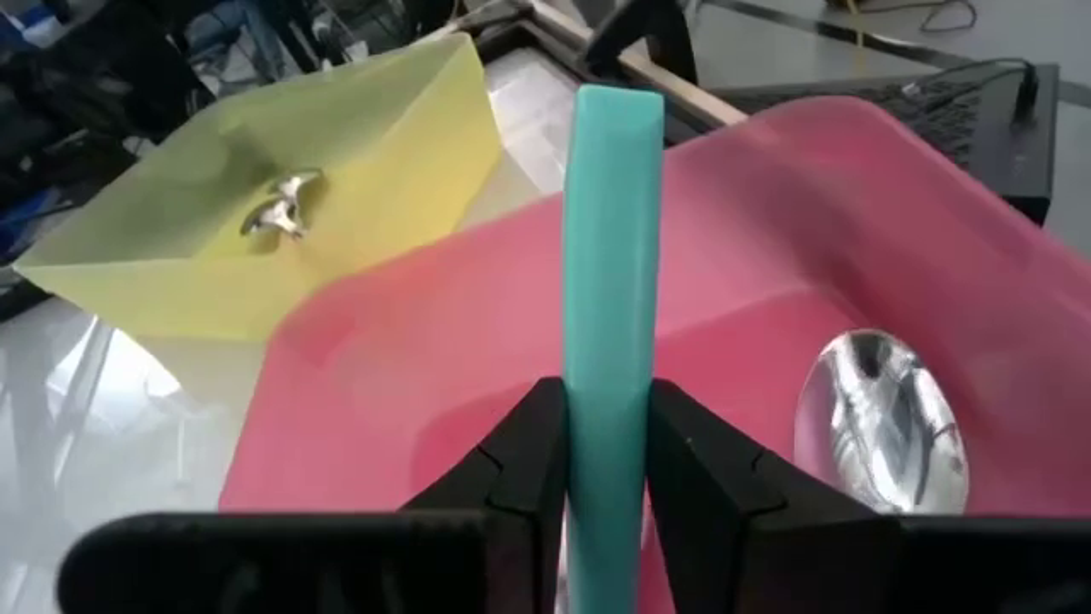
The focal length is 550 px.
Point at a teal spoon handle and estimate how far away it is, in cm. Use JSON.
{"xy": [612, 222], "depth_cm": 9.2}
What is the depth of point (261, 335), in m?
0.29
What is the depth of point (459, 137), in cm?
30.2
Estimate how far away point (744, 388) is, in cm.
18.4
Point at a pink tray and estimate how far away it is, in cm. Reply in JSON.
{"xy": [1006, 292], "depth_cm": 12.6}
